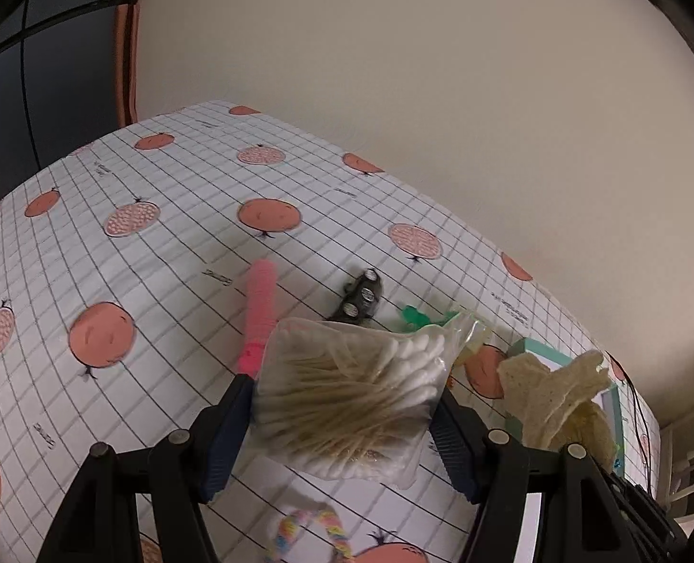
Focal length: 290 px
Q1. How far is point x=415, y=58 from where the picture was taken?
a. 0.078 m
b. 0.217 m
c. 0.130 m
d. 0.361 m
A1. d. 0.361 m

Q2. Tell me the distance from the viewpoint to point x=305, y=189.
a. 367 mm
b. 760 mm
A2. a. 367 mm

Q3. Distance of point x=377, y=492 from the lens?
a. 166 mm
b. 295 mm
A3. a. 166 mm

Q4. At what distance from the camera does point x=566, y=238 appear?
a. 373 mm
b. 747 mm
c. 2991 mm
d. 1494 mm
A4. a. 373 mm

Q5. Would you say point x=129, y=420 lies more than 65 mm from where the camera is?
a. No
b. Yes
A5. b. Yes

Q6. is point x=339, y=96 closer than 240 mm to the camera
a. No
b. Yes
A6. a. No

